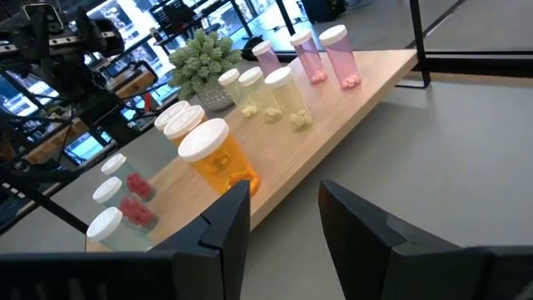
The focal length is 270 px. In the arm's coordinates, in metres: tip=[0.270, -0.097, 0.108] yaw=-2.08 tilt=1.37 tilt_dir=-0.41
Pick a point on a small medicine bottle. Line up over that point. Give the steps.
Small medicine bottle: at (210, 150)
Where the gripper would land: below the image
Offset right in the image ≈ -0.063 m
Offset up in the image ≈ 0.088 m
Image right, in the arm's axes = (cos(yaw), sin(yaw)) = (cos(-2.08), sin(-2.08)) = (-0.487, -0.873)
Image up, in the arm's axes = (-sin(yaw), cos(yaw)) = (0.873, -0.487)
Move = offset right * image right + offset up * image up = -0.063 * (-0.487, -0.873) + 0.088 * (0.873, -0.487) = (0.108, 0.012) m
Target = tip + move = (0.270, -0.097) + (0.108, 0.012) = (0.378, -0.085) m
Length of the move = sqrt(0.108^2 + 0.012^2) = 0.109 m
Lined up before moving (within 0.02 m)? 0.109 >= 0.02, so no
